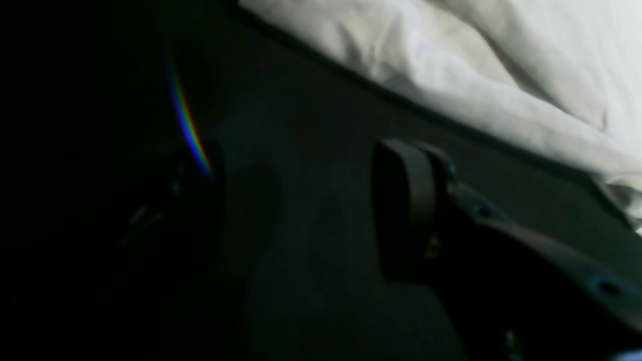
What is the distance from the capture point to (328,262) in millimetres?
157

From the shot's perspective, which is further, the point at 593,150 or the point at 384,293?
the point at 593,150

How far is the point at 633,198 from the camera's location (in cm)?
27.0

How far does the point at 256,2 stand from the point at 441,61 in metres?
0.098

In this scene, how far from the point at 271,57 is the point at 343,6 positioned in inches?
1.52

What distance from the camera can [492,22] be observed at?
0.648 ft

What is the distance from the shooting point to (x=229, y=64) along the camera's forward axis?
135 mm

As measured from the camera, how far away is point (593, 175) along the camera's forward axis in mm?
250

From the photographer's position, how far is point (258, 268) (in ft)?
0.467

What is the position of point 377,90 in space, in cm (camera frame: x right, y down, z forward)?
(2.7, -4.4, 16.7)

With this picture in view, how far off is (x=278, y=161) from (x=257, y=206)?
21mm

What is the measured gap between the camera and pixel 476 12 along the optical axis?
19.2 centimetres

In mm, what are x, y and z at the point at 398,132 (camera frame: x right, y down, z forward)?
(39, -25, 174)

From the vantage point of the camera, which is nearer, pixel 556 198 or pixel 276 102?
pixel 276 102

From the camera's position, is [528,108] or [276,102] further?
[528,108]

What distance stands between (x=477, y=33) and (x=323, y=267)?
0.513 feet

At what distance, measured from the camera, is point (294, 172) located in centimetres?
14.9

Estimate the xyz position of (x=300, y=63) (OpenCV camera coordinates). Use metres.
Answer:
(-0.009, -0.052, 0.149)

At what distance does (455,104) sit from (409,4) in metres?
0.058

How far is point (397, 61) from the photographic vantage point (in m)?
0.161

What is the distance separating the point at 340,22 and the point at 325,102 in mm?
35
